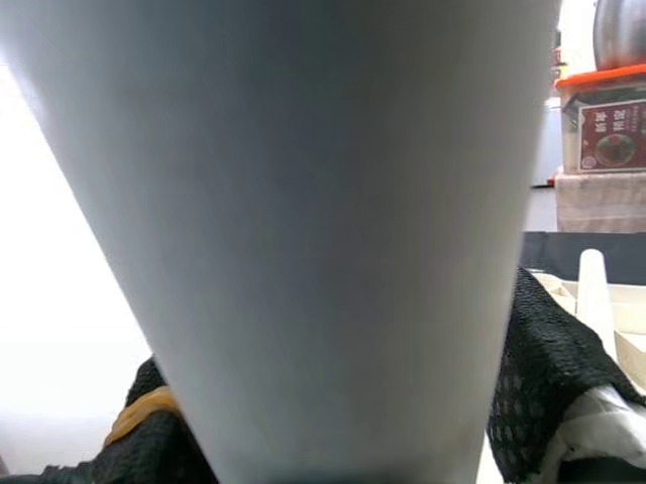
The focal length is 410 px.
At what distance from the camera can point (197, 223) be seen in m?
0.036

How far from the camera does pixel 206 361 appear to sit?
45mm

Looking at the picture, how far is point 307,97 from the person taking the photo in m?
0.032

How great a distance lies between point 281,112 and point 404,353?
3.5 centimetres

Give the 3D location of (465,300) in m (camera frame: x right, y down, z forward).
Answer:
(0.018, 0.008, 0.050)

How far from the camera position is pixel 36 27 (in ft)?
0.113

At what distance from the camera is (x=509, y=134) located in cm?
3.8

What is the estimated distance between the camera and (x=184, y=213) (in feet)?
0.118

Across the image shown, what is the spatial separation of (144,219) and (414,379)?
0.134ft

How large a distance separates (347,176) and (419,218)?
0.036ft

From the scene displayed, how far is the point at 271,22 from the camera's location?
32 millimetres

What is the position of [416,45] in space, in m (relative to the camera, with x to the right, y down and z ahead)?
(0.007, -0.015, 0.032)

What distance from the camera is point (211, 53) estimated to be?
3.3 cm

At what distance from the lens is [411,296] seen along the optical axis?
0.046 metres

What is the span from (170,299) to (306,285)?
14 mm

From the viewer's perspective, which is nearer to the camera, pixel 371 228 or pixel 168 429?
pixel 371 228

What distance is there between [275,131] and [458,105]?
0.054ft

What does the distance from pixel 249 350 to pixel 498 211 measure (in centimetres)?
3.0

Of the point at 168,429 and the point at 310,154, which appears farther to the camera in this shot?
the point at 168,429

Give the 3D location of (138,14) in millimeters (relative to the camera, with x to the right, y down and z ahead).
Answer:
(-15, -18, 32)
